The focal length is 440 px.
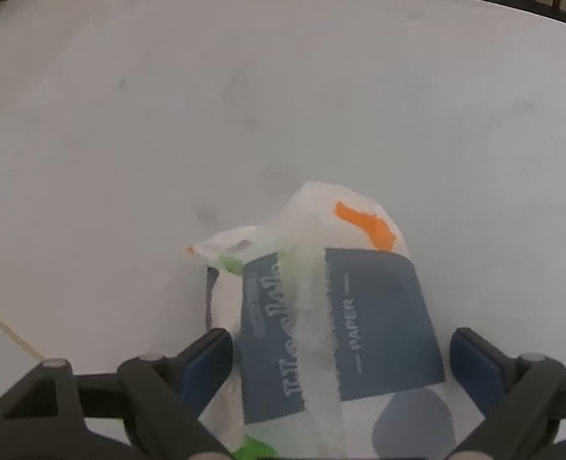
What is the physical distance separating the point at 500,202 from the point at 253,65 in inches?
6.42

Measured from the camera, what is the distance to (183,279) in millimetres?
196

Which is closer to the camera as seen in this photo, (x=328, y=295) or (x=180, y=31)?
(x=328, y=295)

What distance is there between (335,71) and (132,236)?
14.1cm

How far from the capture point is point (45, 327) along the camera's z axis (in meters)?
0.202

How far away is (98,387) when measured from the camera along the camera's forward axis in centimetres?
8.1

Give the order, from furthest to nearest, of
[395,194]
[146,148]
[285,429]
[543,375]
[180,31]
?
[180,31] > [146,148] > [395,194] > [285,429] > [543,375]

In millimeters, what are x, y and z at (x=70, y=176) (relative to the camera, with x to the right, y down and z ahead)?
(-132, -32, 249)

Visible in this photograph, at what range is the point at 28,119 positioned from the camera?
29.8 cm

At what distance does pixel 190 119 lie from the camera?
24.5cm

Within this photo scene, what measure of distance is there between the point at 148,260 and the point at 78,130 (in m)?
0.126

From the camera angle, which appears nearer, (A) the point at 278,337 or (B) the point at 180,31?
(A) the point at 278,337

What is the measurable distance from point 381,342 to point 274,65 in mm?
186

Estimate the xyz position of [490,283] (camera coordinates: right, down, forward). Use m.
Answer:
(0.082, 0.022, 0.161)

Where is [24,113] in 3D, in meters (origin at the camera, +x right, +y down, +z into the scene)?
(-0.210, -0.091, 0.303)

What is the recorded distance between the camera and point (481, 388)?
10.0 centimetres

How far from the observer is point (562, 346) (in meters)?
0.141

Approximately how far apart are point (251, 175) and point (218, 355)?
0.115m

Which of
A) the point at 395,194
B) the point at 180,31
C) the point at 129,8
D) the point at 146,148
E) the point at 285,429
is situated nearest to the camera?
the point at 285,429

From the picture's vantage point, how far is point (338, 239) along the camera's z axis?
0.391ft

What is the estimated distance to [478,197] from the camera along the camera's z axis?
180 millimetres

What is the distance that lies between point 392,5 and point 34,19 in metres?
0.396

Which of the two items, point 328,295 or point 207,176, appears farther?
point 207,176
